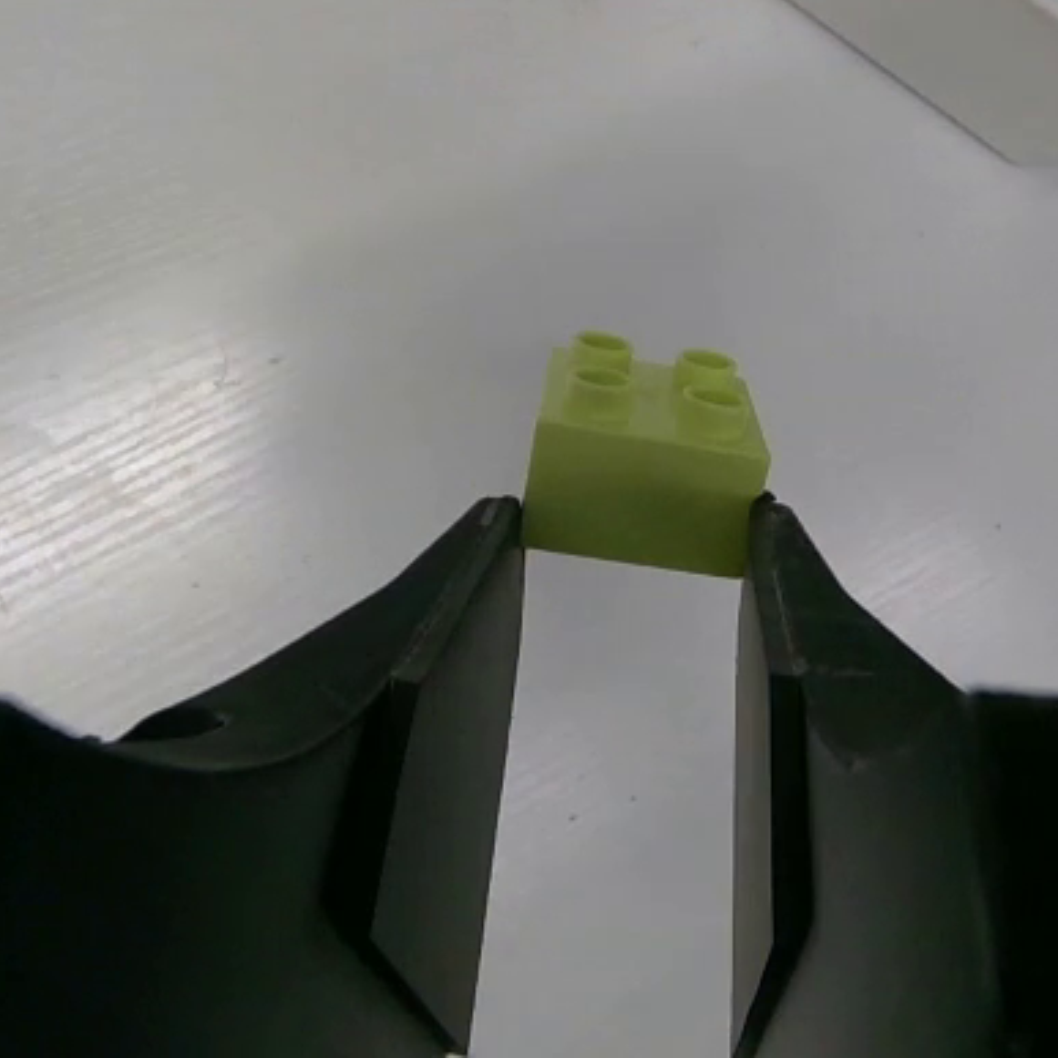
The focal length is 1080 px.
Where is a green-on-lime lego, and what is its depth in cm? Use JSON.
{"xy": [646, 463], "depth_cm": 14.0}
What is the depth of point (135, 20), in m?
0.28
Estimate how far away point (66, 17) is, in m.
0.28
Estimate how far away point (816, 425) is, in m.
0.34
